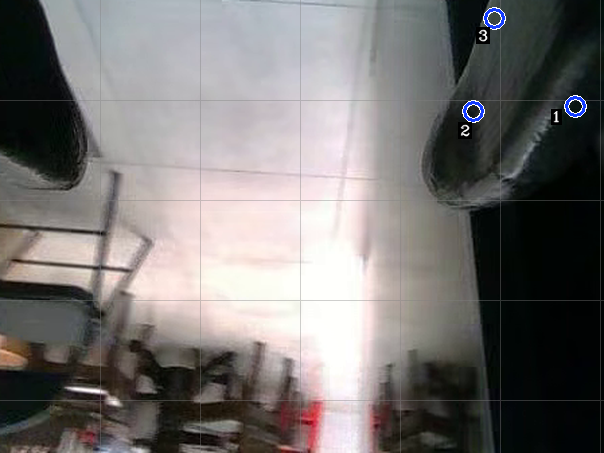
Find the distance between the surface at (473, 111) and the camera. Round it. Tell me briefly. Looks like 0.08 m.
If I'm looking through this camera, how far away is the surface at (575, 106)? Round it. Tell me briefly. Roughly 0.06 m.
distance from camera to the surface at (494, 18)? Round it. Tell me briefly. About 0.08 m from the camera.
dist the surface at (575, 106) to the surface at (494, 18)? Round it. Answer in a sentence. The distance is about 0.02 m.
